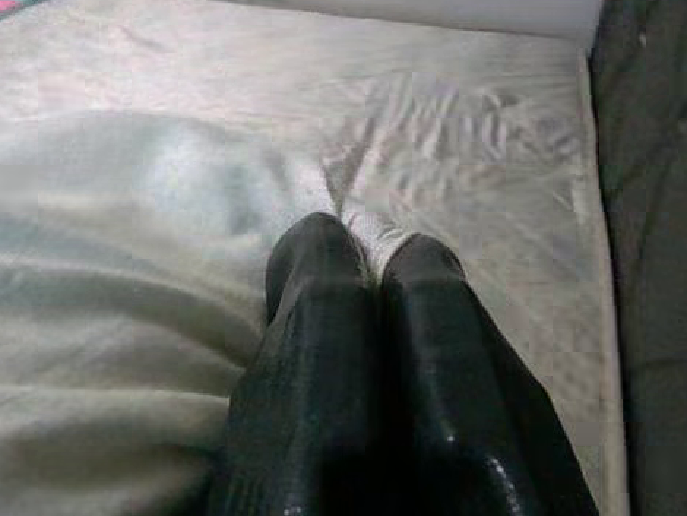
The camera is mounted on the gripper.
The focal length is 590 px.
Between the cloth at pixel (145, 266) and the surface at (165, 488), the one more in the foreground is the surface at (165, 488).
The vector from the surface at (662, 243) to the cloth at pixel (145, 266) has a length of 20.9 inches.
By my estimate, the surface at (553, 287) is 25.7 inches from the camera.
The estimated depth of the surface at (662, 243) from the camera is 20.6 inches.
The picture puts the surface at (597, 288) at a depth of 25.6 inches.
